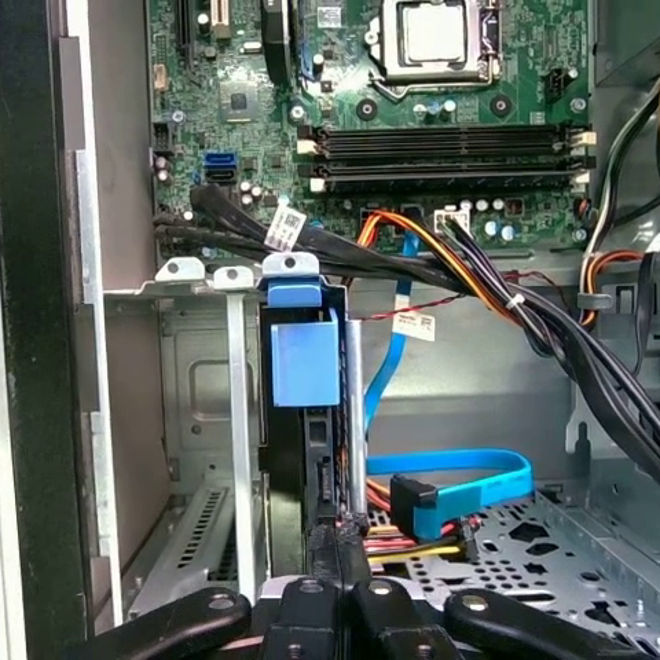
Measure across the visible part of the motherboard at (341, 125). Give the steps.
Real span ~ 23.7 cm
Edge pixels: (153, 125), (587, 125)
Span in the image = 587 - 153 = 434 px
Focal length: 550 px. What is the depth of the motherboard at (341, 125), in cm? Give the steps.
Distance from the camera = focal length * real span / span in the image = 550 * 23.7 / 434 = 30.0 cm
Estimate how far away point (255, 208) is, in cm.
30.4
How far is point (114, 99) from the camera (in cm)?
25.0
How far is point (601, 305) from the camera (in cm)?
27.9
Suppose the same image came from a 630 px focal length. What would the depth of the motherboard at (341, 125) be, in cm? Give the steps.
Distance from the camera = focal length * real span / span in the image = 630 * 23.7 / 434 = 34.4 cm
